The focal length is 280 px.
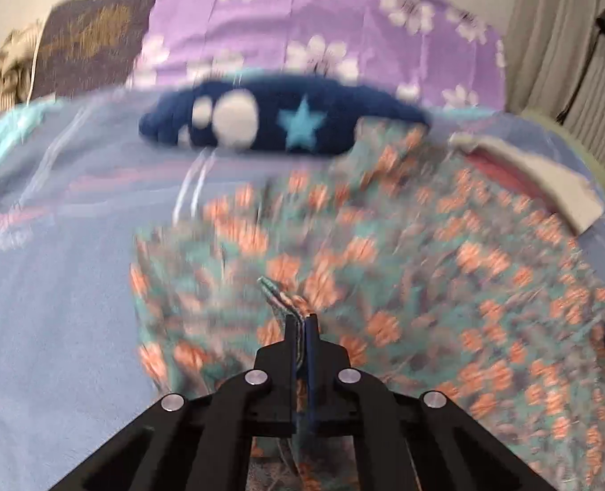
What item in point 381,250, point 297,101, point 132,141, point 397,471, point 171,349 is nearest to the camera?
point 397,471

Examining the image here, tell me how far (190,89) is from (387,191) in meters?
0.272

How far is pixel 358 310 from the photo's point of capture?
0.144 metres

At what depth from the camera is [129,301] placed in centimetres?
13.9

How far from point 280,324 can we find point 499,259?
19.6cm

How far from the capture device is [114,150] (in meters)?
0.296

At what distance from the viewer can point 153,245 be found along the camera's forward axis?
15.3cm

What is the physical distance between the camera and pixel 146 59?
1.947ft

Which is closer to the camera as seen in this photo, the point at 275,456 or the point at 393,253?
the point at 275,456

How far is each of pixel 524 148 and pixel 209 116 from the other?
0.763m

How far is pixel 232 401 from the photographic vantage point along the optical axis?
0.064 meters

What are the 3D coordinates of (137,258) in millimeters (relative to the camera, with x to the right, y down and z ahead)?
(-99, 7, 143)

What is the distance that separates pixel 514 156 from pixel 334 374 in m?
0.418

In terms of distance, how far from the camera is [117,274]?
0.150 metres

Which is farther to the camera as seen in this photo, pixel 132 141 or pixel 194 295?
pixel 132 141

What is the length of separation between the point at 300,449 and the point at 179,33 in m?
0.980

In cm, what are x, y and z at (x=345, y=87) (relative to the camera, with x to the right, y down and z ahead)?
(4.6, -17.2, 26.0)

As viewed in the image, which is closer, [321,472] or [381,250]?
[321,472]

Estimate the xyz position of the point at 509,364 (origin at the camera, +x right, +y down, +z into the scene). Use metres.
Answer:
(0.129, 0.073, 0.123)

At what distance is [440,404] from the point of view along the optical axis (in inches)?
2.35

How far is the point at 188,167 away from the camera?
24.5 cm

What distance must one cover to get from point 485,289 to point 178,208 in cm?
24.2

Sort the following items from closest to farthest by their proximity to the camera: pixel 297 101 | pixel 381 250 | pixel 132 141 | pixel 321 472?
pixel 321 472 < pixel 381 250 < pixel 297 101 < pixel 132 141
